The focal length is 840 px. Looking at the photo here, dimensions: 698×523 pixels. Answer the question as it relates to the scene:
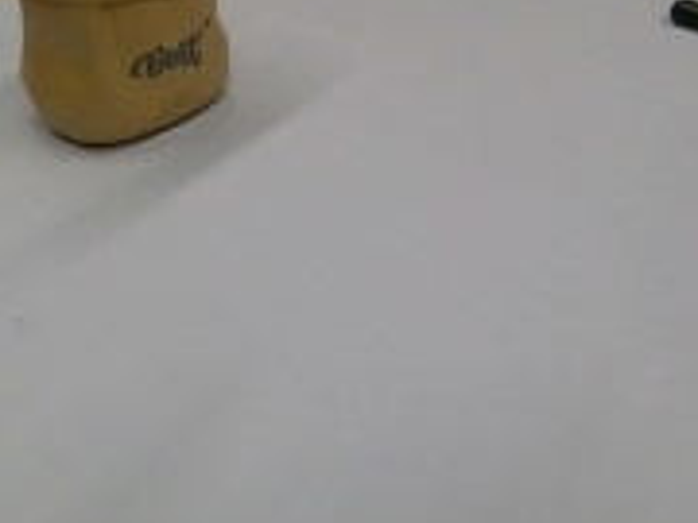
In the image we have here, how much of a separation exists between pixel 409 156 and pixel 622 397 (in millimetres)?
129

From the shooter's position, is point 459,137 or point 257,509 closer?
point 257,509

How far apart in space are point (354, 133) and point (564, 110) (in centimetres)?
8.8

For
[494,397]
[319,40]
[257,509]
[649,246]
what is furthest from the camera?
[319,40]

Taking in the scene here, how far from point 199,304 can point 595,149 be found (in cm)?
16.4

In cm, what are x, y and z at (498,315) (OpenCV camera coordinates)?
(4.4, 1.6, 25.4)

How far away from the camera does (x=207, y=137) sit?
1.089 ft

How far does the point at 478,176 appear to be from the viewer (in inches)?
12.20

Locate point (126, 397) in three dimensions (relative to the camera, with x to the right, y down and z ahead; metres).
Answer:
(-0.061, 0.037, 0.230)

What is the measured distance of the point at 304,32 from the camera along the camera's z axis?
407 mm

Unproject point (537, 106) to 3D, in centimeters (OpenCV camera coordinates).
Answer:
(7.8, -6.5, 35.0)

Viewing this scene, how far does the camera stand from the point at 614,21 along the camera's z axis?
16.29 inches

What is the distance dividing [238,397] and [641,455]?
10.4 cm

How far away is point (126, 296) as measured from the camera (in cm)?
26.0

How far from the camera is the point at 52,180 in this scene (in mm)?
310

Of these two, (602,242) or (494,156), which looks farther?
(494,156)

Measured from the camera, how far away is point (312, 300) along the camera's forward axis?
259mm

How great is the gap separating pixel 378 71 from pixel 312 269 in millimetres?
138

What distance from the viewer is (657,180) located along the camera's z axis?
0.308 m

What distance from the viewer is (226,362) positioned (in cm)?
24.0

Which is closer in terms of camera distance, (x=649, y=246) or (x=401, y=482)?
(x=401, y=482)

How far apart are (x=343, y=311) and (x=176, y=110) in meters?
0.126

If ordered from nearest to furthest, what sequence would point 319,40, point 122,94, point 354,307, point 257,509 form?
point 257,509 < point 354,307 < point 122,94 < point 319,40
